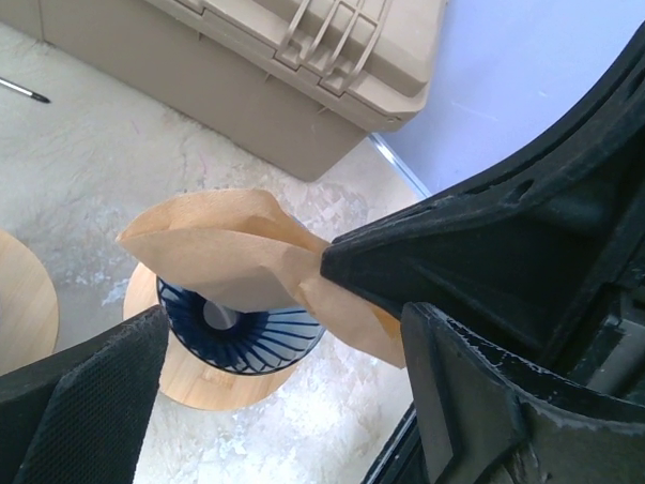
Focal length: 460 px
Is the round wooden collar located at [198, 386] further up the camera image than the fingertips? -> No
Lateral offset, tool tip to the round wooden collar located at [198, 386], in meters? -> Left 0.062 m
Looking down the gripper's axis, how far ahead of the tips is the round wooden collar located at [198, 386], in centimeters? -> About 3.4 cm
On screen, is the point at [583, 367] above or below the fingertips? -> Below
